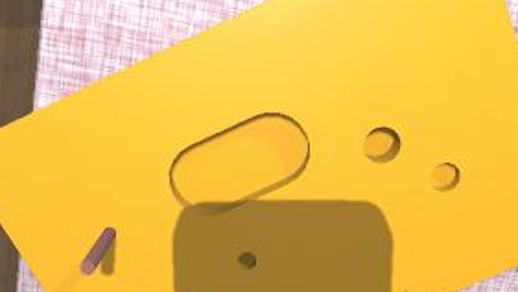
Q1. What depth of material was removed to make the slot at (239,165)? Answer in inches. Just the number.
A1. 0.3

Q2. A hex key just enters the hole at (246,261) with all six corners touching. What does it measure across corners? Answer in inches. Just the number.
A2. 0.3

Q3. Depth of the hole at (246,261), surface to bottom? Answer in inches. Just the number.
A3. 0.2

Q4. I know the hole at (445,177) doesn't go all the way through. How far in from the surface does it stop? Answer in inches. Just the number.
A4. 0.2

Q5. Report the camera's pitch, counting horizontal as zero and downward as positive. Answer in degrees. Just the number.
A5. 76

